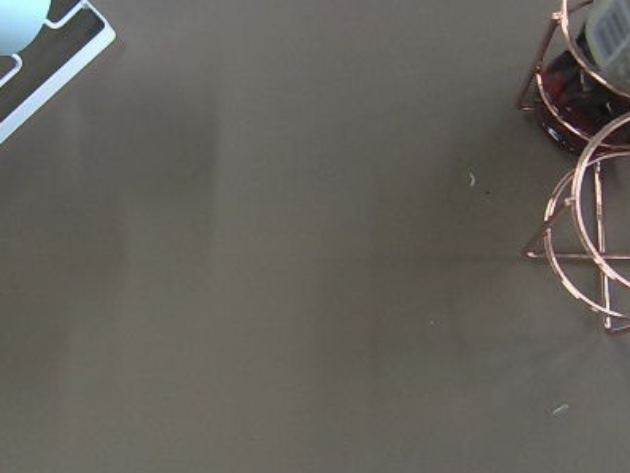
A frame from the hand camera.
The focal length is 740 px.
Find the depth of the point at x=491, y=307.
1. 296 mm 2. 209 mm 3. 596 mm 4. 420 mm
4
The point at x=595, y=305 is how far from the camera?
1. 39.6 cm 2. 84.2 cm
1
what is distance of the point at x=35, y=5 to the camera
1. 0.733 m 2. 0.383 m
2
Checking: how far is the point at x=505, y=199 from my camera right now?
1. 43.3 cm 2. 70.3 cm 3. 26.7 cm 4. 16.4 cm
1
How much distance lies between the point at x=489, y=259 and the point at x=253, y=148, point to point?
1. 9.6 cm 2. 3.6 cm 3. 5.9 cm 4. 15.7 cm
4
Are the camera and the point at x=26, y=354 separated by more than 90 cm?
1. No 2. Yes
1
